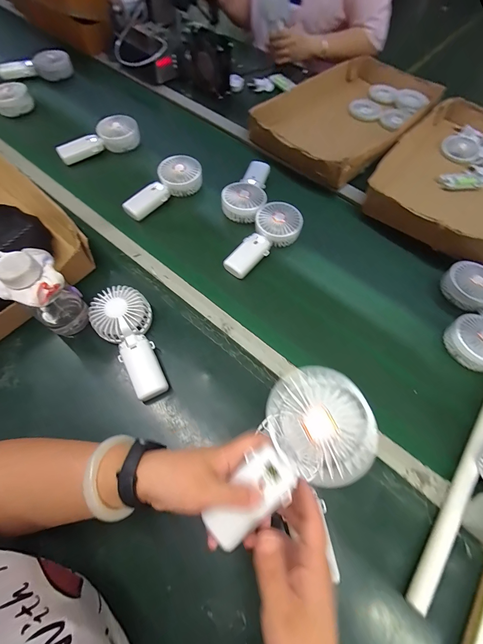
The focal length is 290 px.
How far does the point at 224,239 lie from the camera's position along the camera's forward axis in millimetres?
582

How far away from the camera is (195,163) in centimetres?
60.8

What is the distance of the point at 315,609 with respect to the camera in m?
0.214

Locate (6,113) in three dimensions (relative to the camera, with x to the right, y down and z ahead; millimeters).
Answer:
(-534, -473, 658)

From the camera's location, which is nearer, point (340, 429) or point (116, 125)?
point (340, 429)

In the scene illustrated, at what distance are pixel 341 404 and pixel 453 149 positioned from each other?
0.821 m

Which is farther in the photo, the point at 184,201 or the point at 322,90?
the point at 322,90

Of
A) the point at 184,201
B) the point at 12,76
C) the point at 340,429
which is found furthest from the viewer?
the point at 12,76

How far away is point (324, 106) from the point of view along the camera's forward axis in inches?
30.62

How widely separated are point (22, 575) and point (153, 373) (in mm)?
232

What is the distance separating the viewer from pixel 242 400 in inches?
16.50

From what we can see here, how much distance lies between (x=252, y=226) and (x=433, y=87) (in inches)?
26.37

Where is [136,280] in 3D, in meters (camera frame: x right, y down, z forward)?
(-0.183, -0.072, 0.505)

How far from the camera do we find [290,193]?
0.641 m

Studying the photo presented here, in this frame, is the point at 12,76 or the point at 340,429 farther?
the point at 12,76

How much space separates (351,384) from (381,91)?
1.001 meters

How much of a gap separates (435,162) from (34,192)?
89.9cm

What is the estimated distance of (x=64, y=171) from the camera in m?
0.639

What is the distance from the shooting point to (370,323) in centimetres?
51.2

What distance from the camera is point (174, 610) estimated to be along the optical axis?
12.53 inches

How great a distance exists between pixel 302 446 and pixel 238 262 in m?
0.346

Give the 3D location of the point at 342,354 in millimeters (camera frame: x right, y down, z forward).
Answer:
(181, 57, 517)

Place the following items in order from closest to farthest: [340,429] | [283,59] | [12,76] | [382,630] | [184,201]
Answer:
1. [340,429]
2. [382,630]
3. [184,201]
4. [12,76]
5. [283,59]
